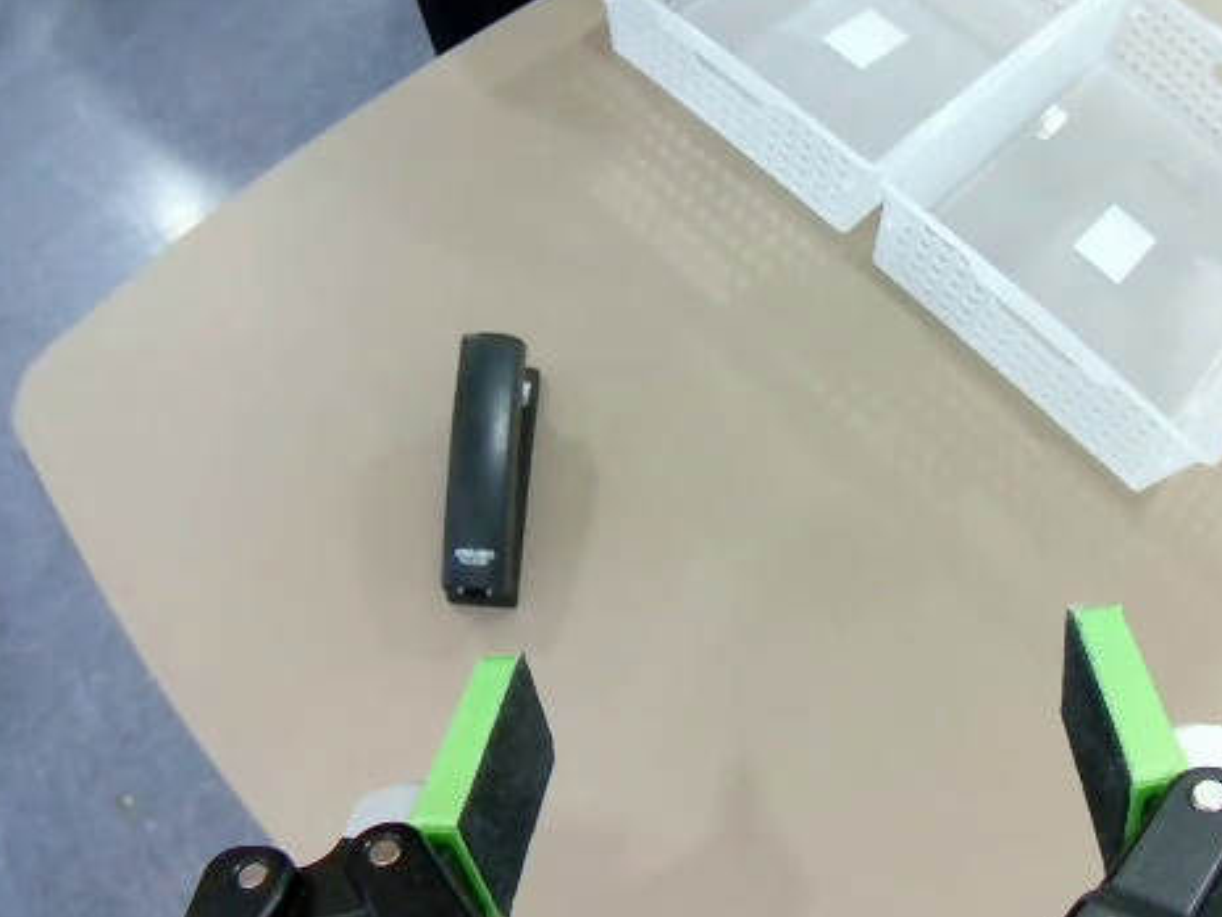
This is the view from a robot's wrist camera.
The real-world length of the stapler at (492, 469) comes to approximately 12 cm.
